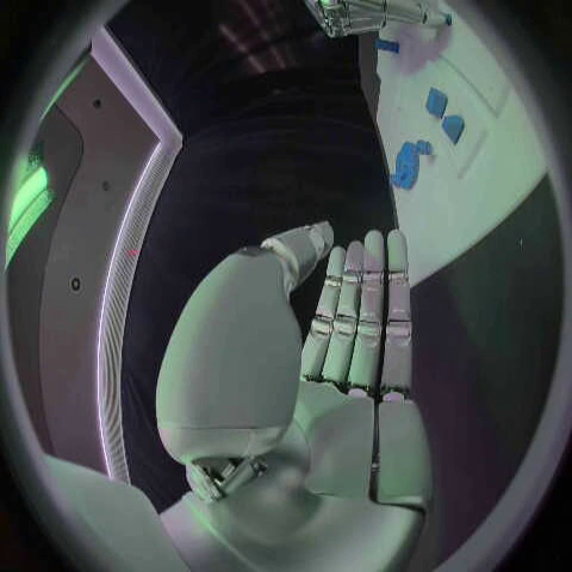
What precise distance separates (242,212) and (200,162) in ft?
2.381

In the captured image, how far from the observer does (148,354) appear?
2.921ft

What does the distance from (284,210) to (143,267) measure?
50.30 inches

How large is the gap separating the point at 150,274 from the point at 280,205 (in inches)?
43.71

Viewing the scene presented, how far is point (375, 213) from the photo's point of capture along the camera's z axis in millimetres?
662

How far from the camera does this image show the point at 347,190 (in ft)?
2.347

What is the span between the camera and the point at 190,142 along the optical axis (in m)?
1.244

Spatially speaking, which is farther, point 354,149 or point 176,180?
point 176,180

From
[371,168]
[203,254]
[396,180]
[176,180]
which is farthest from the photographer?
[176,180]

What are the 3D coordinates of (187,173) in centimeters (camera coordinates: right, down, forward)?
(-86.7, -78.4, 111.4)

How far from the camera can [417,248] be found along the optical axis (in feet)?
0.640

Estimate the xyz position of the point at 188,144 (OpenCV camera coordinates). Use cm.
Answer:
(-102.0, -117.0, 123.9)

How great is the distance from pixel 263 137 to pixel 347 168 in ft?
2.003

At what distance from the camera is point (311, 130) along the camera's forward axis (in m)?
0.840

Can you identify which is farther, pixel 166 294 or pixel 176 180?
pixel 176 180

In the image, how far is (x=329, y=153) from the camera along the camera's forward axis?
778 millimetres

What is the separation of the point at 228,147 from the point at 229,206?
19.97 inches

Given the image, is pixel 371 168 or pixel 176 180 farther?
pixel 176 180

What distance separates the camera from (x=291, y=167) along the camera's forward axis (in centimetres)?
82.0

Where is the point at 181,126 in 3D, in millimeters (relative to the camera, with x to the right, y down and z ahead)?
(-1153, -1390, 1202)

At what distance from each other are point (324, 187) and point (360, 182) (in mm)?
187

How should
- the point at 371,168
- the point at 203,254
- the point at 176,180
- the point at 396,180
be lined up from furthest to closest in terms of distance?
the point at 176,180 > the point at 203,254 > the point at 371,168 > the point at 396,180

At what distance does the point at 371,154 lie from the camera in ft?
2.340
